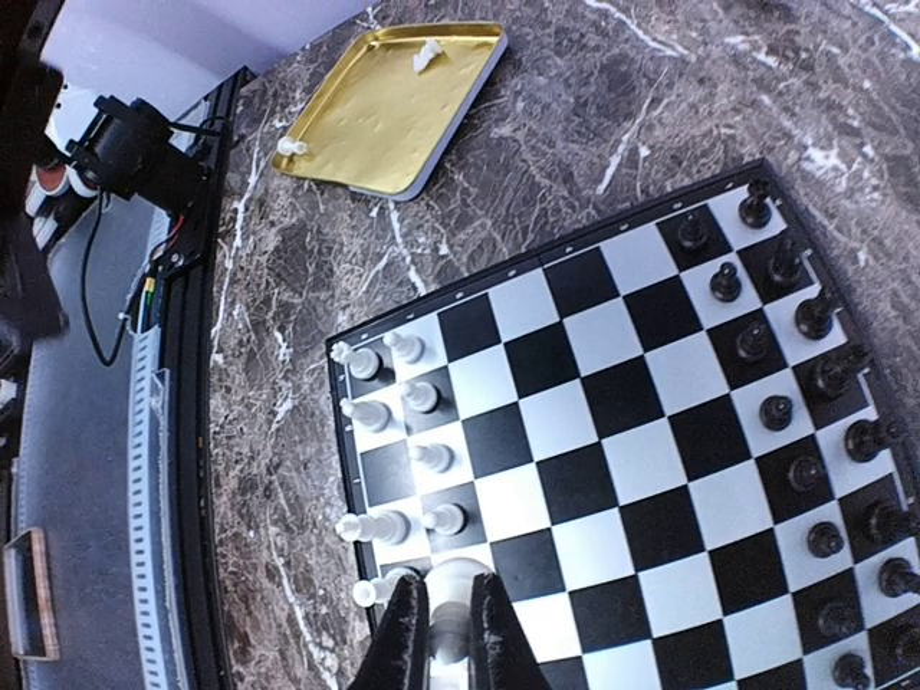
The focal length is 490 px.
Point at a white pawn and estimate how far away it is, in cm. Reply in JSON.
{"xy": [368, 413], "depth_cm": 26.0}
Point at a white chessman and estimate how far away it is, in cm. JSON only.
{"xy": [362, 362], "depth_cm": 27.5}
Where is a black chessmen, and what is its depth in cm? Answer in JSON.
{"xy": [755, 212], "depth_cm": 20.2}
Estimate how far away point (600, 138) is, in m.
0.282
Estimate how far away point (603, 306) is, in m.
0.233
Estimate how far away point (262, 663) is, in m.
0.271
